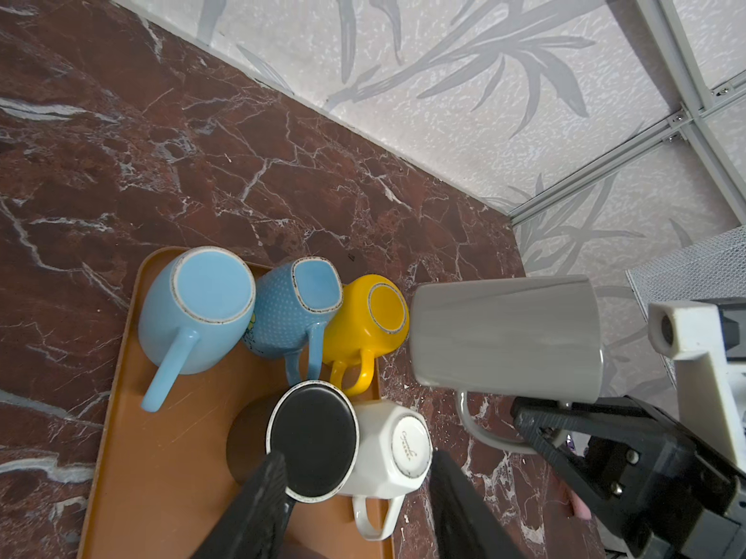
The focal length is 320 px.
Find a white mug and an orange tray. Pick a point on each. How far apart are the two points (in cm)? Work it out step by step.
White mug: pixel (396, 447), depth ≈ 26.6 cm
Orange tray: pixel (163, 487), depth ≈ 25.8 cm
Offset across the image ≈ 18.9 cm
Depth offset = 26.6 − 25.8 = 0.8 cm
Distance = √(offset across the image² + depth offset²) = √(18.9² + 0.8²) = 18.9 cm
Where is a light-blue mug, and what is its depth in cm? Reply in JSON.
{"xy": [198, 305], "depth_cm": 22.1}
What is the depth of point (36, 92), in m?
0.30
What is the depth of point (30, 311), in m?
0.25
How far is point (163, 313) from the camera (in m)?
0.22
